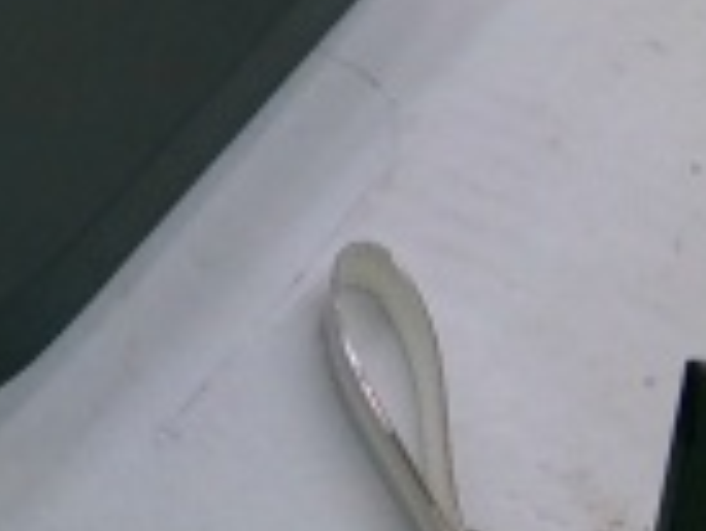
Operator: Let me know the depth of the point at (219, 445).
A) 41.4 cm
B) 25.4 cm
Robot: B)
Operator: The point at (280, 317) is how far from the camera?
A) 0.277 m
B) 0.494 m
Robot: A)
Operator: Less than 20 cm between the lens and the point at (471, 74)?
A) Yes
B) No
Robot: B)
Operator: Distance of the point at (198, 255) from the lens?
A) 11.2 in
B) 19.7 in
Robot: A)
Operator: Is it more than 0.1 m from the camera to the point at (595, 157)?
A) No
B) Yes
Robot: B)
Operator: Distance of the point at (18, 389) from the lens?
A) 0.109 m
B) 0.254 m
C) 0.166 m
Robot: B)
